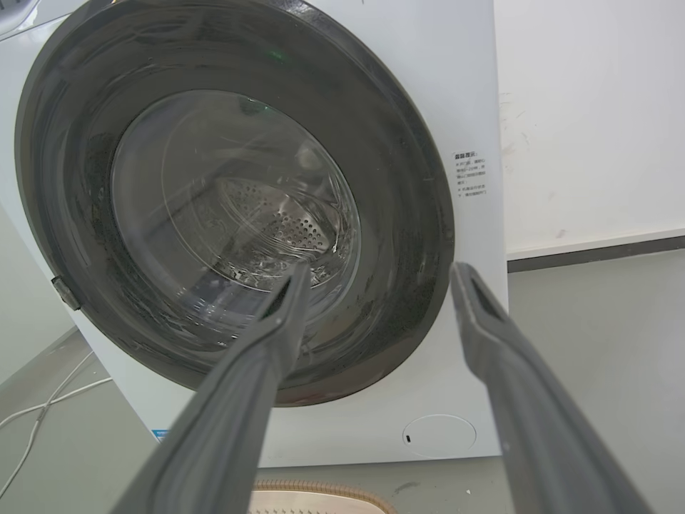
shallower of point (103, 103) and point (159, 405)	Point (103, 103)
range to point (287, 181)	42 cm
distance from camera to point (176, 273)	49 cm
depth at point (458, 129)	31 cm
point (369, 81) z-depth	28 cm
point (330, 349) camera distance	45 cm
